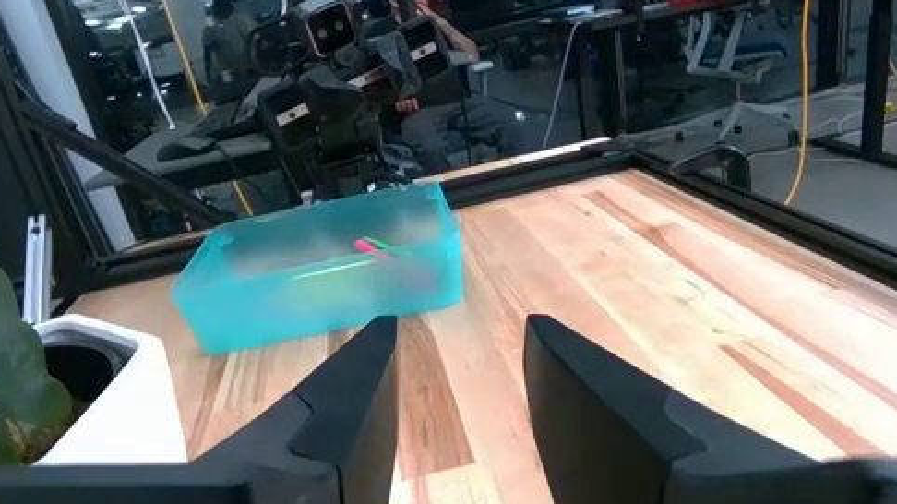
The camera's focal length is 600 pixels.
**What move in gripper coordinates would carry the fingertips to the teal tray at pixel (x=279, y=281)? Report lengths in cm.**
12.4cm left, then 15.7cm down, then 36.1cm forward

